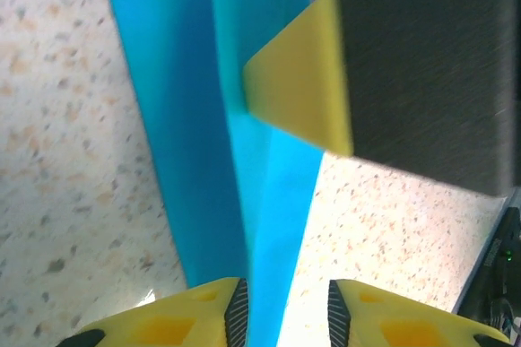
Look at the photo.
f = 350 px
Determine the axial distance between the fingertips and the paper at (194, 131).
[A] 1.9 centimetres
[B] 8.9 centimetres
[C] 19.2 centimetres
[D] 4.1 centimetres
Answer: D
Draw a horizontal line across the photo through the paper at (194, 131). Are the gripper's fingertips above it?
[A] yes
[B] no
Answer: B
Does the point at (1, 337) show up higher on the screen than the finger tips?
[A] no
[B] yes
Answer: A
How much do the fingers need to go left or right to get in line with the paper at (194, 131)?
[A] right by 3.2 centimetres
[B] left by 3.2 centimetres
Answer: B
